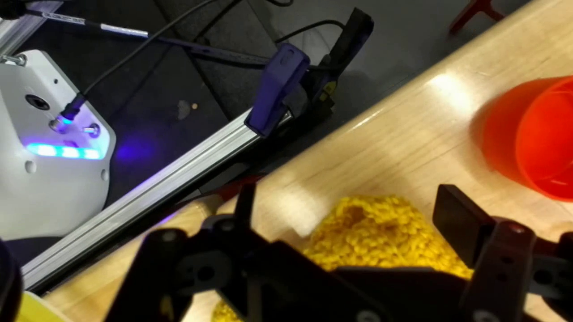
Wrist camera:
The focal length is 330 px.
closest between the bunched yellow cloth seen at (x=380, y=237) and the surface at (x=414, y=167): The bunched yellow cloth seen at (x=380, y=237).
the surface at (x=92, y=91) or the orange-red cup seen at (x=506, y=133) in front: The orange-red cup seen at (x=506, y=133).
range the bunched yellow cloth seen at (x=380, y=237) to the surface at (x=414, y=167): 65mm.
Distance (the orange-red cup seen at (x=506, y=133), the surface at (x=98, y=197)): 379mm.
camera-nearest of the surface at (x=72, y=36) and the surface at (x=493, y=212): The surface at (x=493, y=212).
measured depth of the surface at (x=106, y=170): 367mm.
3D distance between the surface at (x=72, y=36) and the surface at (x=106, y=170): 158mm.
